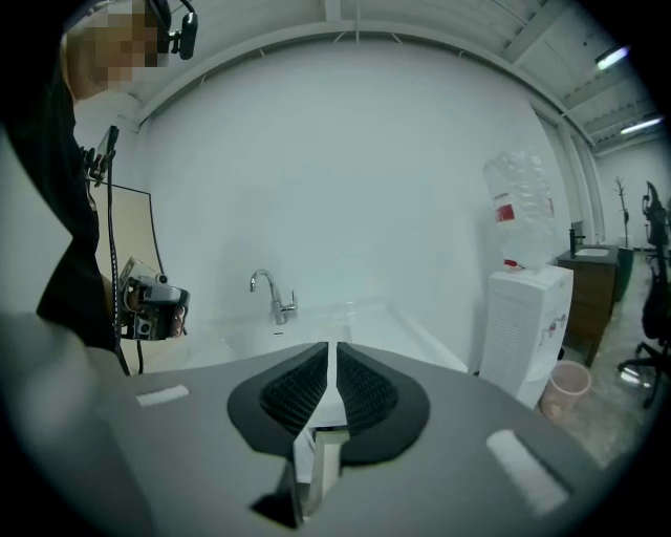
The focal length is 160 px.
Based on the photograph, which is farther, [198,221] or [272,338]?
[198,221]

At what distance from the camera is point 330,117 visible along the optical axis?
665 mm

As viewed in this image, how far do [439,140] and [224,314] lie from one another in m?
1.541

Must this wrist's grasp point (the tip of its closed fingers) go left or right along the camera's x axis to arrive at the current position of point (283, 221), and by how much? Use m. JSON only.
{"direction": "left", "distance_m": 0.219}

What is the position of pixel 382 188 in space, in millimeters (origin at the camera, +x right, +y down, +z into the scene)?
(238, -360, 682)

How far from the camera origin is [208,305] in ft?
2.527

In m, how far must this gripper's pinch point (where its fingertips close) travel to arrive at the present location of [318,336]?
0.559

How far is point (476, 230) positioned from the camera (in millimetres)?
668

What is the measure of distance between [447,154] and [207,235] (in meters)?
1.395

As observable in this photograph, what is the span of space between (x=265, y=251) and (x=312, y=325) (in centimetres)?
41.4

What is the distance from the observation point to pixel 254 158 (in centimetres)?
70.2

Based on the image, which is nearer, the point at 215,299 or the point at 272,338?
the point at 272,338

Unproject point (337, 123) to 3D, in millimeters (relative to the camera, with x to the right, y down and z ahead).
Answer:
(30, -742, 666)

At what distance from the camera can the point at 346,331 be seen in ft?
2.012

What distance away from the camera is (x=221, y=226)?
73.6 centimetres

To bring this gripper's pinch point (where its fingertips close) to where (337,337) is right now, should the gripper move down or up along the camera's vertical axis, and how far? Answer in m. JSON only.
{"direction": "down", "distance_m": 0.233}

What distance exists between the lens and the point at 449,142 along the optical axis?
63.7 cm

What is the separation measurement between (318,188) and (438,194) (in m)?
0.600

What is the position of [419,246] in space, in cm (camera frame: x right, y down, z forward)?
(41.9, -8.6, 69.3)

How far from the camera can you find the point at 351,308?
72.1 cm

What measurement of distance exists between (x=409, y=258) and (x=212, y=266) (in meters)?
1.023

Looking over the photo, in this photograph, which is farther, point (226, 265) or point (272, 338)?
point (226, 265)

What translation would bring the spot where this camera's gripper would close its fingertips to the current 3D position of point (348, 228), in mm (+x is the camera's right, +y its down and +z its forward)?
(85, -220, 597)

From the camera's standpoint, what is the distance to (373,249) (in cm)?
70.4

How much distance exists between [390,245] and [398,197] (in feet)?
0.771
